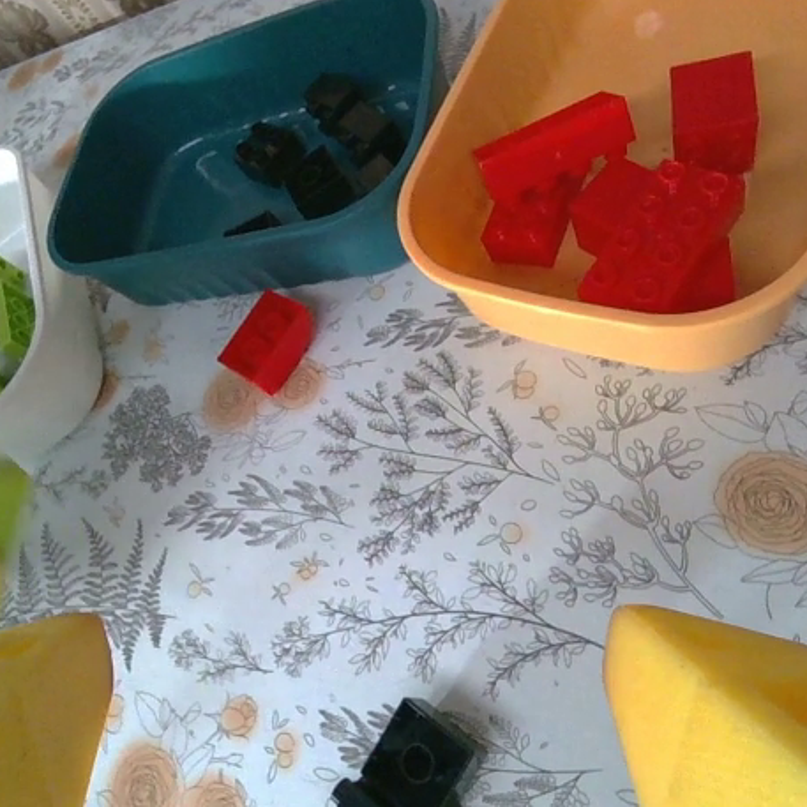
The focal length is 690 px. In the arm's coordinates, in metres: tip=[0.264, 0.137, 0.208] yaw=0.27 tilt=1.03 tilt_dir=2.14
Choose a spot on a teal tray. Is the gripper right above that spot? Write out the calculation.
Teal tray: pixel (154, 188)
Spot straight below the gripper: (597, 721)
Error right in the image ≈ -0.234 m
Error up in the image ≈ 0.347 m
Image right, in the arm's axes = (cos(yaw), sin(yaw)) = (cos(0.27), sin(0.27)) = (0.964, 0.267)
Image up, in the arm's axes = (-sin(yaw), cos(yaw)) = (-0.267, 0.964)
Move = error right × image right + error up × image up = -0.234 × (0.964, 0.267) + 0.347 × (-0.267, 0.964) = (-0.318, 0.272) m
New position = tip + move = (0.264, 0.137) + (-0.318, 0.272) = (-0.054, 0.409) m
Length of the move = √((-0.318)² + 0.272²) = 0.418 m
Lined up (within 0.02 m)? 0.418 ≥ 0.02, so no
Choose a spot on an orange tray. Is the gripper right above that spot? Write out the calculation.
Orange tray: pixel (578, 29)
Spot straight below the gripper: (597, 721)
Error right in the image ≈ 0.056 m, ignoring height (the point only appears left of the landing spot because of the viewpoint)
Error up in the image ≈ 0.331 m
Image right, in the arm's axes = (cos(yaw), sin(yaw)) = (cos(0.27), sin(0.27)) = (0.964, 0.267)
Image up, in the arm's axes = (-sin(yaw), cos(yaw)) = (-0.267, 0.964)
Move = error right × image right + error up × image up = 0.056 × (0.964, 0.267) + 0.331 × (-0.267, 0.964) = (-0.034, 0.334) m
New position = tip + move = (0.264, 0.137) + (-0.034, 0.334) = (0.230, 0.471) m
Length of the move = √((-0.034)² + 0.334²) = 0.336 m
Lined up (within 0.02 m)? 0.336 ≥ 0.02, so no
